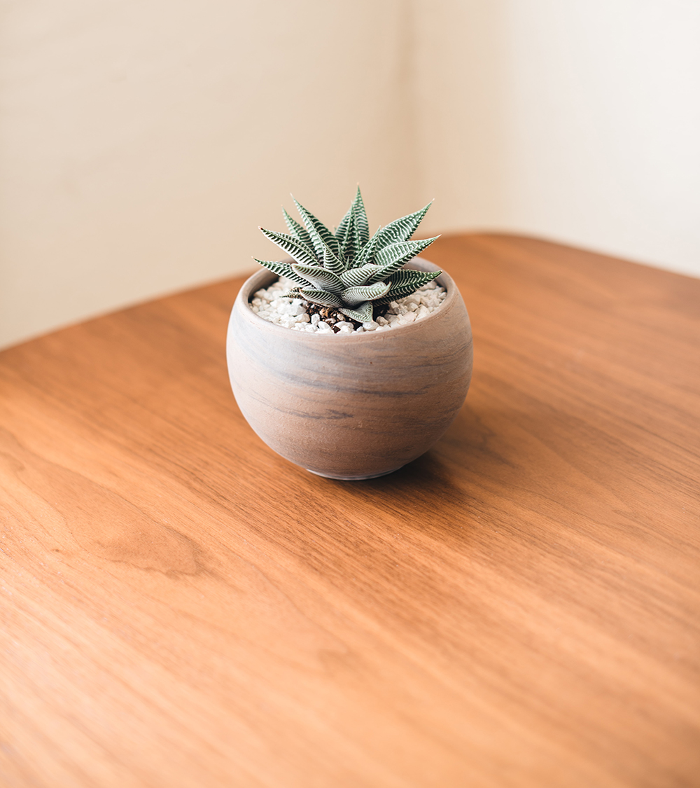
the striped green leaf at (399, 254) depth estimate (mm): 423
the spot at (353, 367) distance to camera (mm): 407
distance camera to the spot at (357, 422) (mm): 416
the succulent plant at (350, 260) depth value (mm): 448
estimated depth of the pot base at (354, 477) (mm): 449
sensor-to-spot at (493, 587) distance (mm): 401
